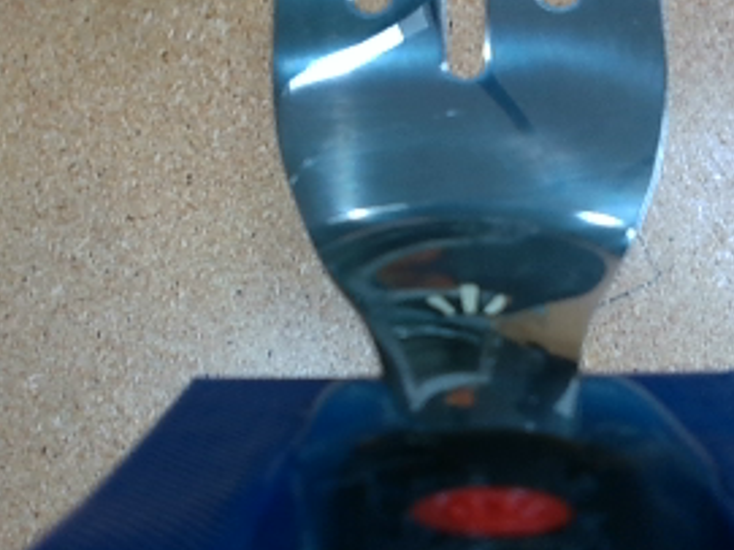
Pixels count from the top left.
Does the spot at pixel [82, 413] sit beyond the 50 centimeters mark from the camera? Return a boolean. false
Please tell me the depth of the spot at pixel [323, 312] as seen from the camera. 26.6 centimeters
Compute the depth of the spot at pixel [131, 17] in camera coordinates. 27.9 centimeters
